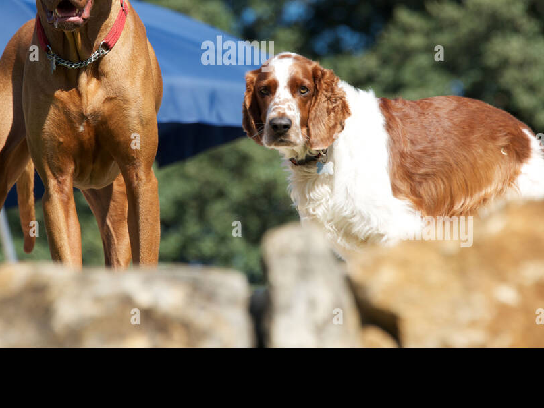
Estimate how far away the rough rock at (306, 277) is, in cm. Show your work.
Endpoints: (310, 224), (310, 347)
True size: about 35.7 cm
Apparent size = 347 - 224 = 123 px
Focal length: about 860 px
Distance from the camera = focal length * true size / apparent size = 860 * 35.7 / 123 = 249.6 cm
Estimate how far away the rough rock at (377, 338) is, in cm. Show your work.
Endpoints: (361, 341), (397, 341)
True size: about 10.6 cm
Apparent size = 397 - 361 = 36 px
Distance from the camera = focal length * true size / apparent size = 860 * 10.6 / 36 = 253.2 cm
